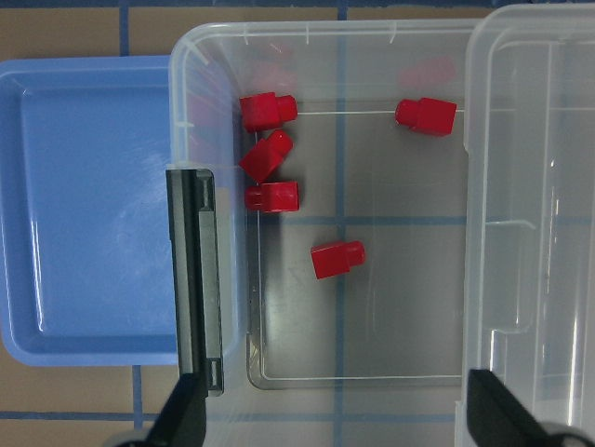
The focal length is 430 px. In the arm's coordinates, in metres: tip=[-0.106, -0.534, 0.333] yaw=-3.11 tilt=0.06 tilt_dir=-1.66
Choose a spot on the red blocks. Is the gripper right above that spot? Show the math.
Red blocks: at (337, 258)
Spot straight below the gripper: (312, 263)
Offset right in the picture ≈ 0.025 m
Offset up in the picture ≈ 0.005 m
Picture right, in the arm's axes = (cos(yaw), sin(yaw)) = (cos(-3.11), sin(-3.11)) = (-1.000, -0.032)
Picture up, in the arm's axes = (-sin(yaw), cos(yaw)) = (0.032, -1.000)
Move = offset right * picture right + offset up * picture up = 0.025 * (-1.000, -0.032) + 0.005 * (0.032, -1.000) = (-0.025, -0.006) m
New position = tip + move = (-0.106, -0.534) + (-0.025, -0.006) = (-0.131, -0.540) m
Length of the move = sqrt((-0.025)^2 + (-0.006)^2) = 0.026 m
Lined up (within 0.02 m)? 0.026 >= 0.02, so no
